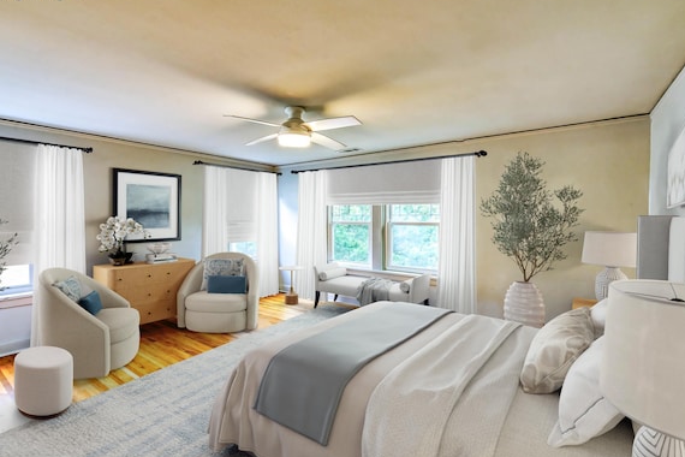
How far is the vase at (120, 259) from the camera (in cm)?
433.6
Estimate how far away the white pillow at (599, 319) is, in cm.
196.9
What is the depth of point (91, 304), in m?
3.395
